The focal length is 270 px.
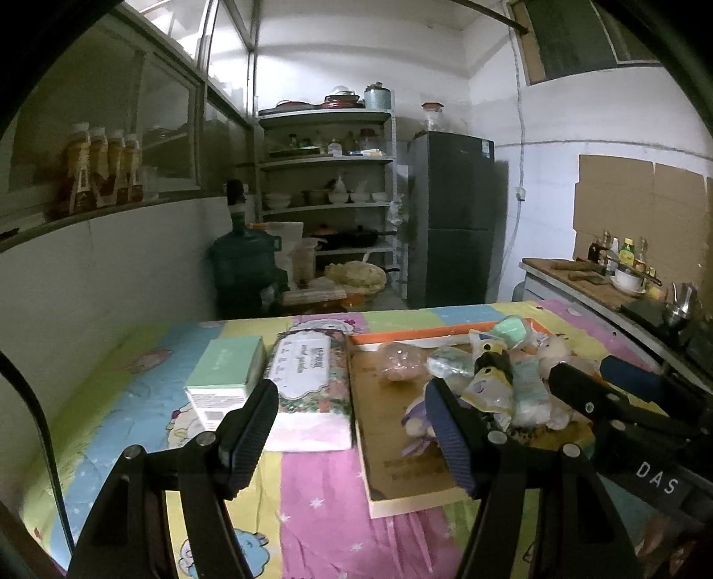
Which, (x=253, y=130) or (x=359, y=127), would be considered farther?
(x=359, y=127)

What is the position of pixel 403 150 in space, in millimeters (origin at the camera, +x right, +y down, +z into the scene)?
(407, -1333, 1960)

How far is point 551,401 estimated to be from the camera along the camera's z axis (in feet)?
0.644

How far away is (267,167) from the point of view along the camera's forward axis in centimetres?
168.0

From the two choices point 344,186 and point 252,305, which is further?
point 344,186

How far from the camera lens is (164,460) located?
6.3 cm

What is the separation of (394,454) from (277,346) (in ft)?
0.527

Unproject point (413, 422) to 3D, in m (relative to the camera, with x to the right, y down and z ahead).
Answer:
(0.046, 0.086, 0.196)

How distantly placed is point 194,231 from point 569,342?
1.059 metres

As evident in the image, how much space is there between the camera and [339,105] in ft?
5.038

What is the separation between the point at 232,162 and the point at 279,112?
0.490 metres

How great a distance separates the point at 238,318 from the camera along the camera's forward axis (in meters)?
0.988

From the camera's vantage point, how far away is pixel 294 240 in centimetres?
129.6

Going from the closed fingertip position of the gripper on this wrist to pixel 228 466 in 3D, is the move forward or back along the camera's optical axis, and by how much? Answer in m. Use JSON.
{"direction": "back", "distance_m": 0.065}

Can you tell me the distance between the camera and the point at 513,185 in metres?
1.647

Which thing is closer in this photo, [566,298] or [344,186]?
[566,298]

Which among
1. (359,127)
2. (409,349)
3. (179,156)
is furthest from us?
(359,127)

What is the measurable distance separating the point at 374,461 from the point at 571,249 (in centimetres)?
172.0

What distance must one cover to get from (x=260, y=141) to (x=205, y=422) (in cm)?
214.8

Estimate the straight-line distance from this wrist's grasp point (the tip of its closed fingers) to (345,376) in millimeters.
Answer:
118

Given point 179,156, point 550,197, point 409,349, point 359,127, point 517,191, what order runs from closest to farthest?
point 409,349
point 179,156
point 550,197
point 517,191
point 359,127

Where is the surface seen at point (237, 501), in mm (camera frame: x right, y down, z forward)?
(-93, 153, 165)

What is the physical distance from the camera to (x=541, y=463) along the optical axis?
6.1 cm

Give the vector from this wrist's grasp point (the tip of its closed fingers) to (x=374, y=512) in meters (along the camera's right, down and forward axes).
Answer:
(0.015, 0.104, 0.020)

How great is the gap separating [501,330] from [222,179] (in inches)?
61.64

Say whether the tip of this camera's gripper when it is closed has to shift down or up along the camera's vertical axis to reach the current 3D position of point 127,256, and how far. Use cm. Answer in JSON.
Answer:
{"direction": "up", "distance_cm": 15.4}

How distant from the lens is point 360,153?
174.7cm
